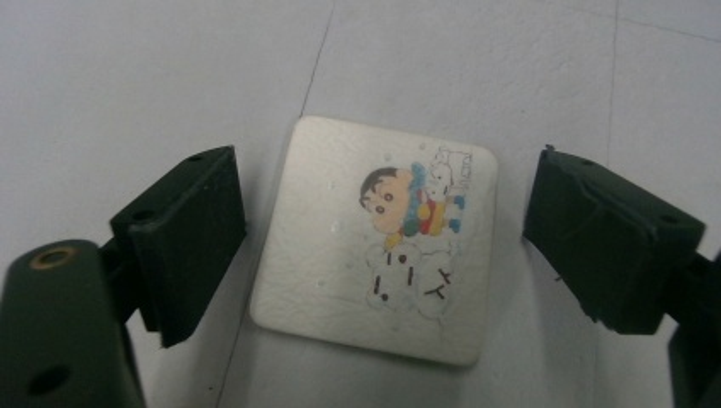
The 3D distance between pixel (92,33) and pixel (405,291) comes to 12.0 cm.
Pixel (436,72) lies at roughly 11.4 cm from the camera.
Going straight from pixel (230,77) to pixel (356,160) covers 4.6 cm.
